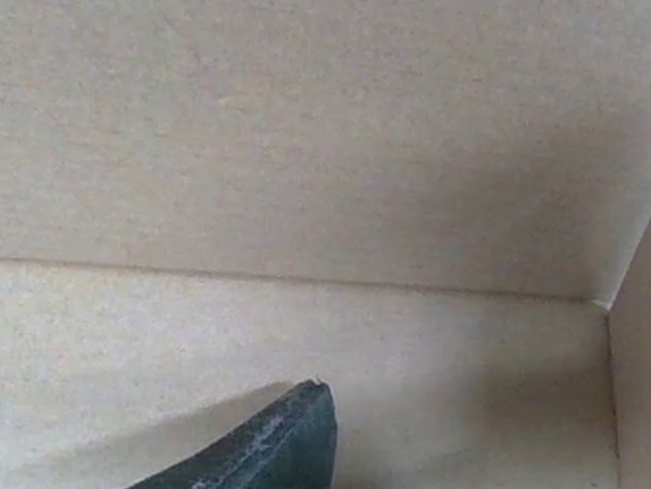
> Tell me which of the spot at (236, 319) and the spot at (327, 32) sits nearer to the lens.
The spot at (327, 32)
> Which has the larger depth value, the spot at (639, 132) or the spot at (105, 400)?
The spot at (105, 400)
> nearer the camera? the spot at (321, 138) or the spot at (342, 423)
The spot at (321, 138)
